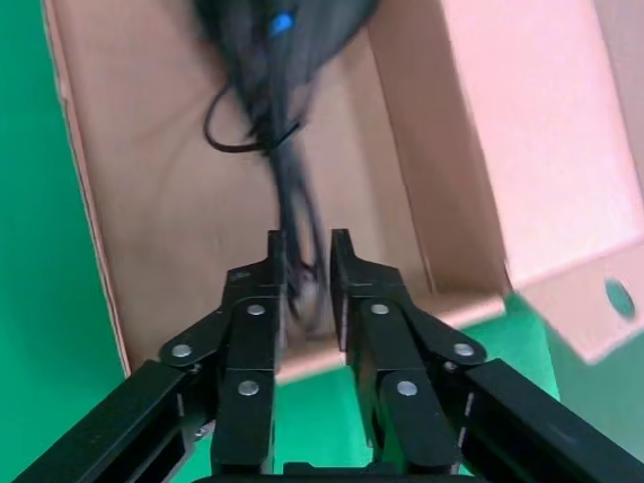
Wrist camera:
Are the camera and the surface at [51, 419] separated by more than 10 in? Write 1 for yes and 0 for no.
0
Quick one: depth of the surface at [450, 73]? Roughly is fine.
It's roughly 10 in from the lens.
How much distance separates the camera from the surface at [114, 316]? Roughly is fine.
Approximately 8 in.
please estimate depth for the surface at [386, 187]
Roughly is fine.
Approximately 11 in.
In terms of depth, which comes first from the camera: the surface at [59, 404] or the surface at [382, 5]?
That's the surface at [59, 404].
